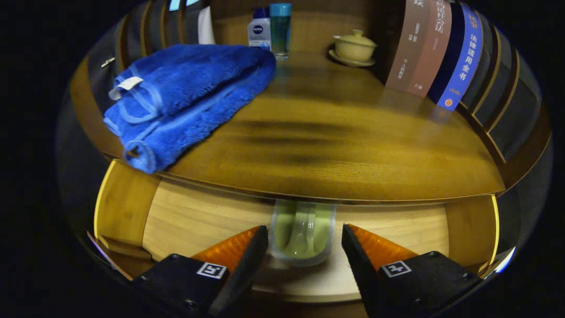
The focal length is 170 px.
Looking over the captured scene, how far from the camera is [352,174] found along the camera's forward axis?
0.369 ft

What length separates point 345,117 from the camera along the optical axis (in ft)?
0.499

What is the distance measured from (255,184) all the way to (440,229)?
10.79 inches

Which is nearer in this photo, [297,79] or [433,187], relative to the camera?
[433,187]

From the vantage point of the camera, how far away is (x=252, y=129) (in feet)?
0.480

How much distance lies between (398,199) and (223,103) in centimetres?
16.7

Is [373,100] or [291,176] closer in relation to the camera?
[291,176]

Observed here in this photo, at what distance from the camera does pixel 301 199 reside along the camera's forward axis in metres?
0.107

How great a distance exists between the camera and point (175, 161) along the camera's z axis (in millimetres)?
127

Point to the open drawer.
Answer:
[202,218]

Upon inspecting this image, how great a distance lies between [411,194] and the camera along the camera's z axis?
0.096 meters

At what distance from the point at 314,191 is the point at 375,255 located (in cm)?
6.4

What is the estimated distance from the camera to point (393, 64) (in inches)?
6.39

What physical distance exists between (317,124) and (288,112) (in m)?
0.033

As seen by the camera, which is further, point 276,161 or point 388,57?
point 388,57

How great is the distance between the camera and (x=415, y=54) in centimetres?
13.3

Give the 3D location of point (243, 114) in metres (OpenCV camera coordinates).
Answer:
(-0.038, -0.049, 0.160)

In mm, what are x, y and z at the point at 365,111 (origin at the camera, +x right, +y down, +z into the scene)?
(86, -58, 158)
